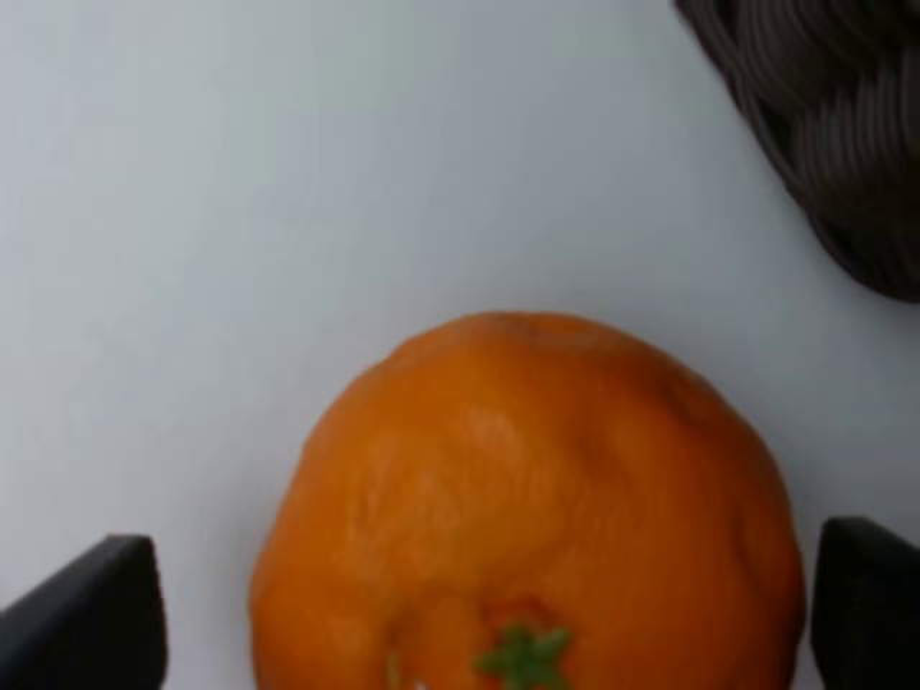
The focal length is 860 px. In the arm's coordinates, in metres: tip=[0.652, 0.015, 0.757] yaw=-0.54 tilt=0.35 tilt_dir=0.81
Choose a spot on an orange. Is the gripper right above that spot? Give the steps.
Orange: at (528, 503)
Spot straight below the gripper: (491, 573)
Error right in the picture ≈ 0.002 m
Error up in the picture ≈ 0.014 m
Picture right, in the arm's axes = (cos(yaw), sin(yaw)) = (cos(-0.54), sin(-0.54)) = (0.858, -0.514)
Picture up, in the arm's axes = (-sin(yaw), cos(yaw)) = (0.514, 0.858)
Move = error right * picture right + error up * picture up = 0.002 * (0.858, -0.514) + 0.014 * (0.514, 0.858) = (0.009, 0.011) m
New position = tip + move = (0.652, 0.015) + (0.009, 0.011) = (0.661, 0.026) m
Distance to move = sqrt(0.009^2 + 0.011^2) = 0.014 m
Lined up (within 0.02 m)? 0.014 < 0.02, so yes
